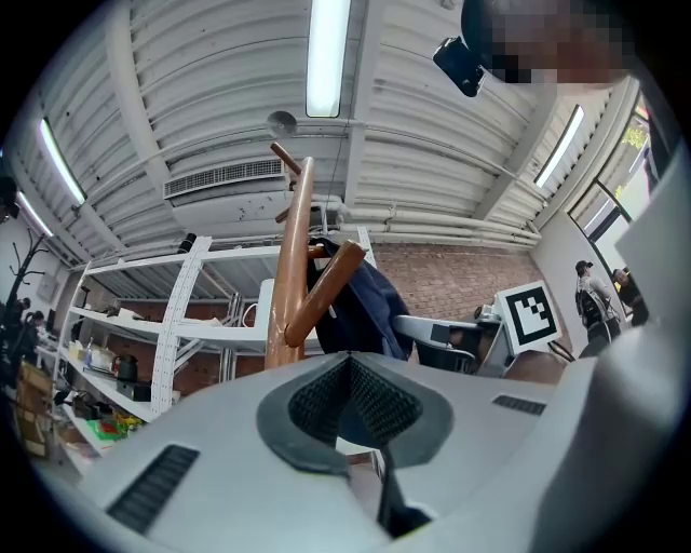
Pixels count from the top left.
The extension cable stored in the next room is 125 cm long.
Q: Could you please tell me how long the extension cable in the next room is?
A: The extension cable is 125 cm long.
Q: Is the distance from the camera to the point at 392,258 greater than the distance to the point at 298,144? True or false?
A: true
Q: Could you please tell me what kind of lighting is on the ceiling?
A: Long, bright white tube-style lights
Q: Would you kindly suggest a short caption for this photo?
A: Gripper's view of a workshop
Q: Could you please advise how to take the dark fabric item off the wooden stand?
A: Lift it gently clear of the peg
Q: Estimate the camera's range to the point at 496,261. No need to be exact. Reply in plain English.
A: It's about 6 ft away.
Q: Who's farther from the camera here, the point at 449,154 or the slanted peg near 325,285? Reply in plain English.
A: The point at 449,154.
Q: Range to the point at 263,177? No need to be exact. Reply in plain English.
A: The camera is 4 ft from the point at 263,177.
